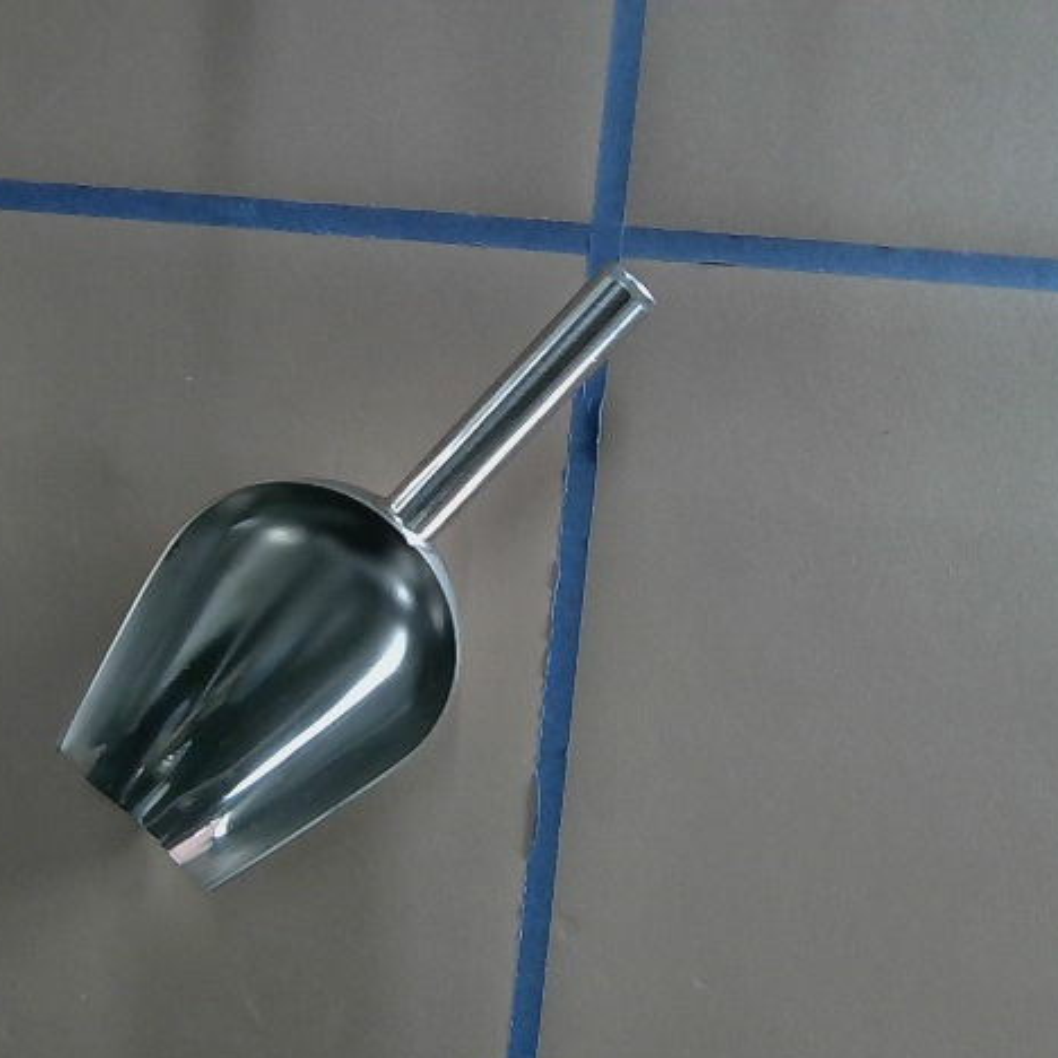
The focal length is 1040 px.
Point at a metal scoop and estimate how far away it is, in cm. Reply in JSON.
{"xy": [279, 668], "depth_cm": 32.4}
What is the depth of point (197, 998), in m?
0.366
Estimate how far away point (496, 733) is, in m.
0.354
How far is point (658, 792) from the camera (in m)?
0.351
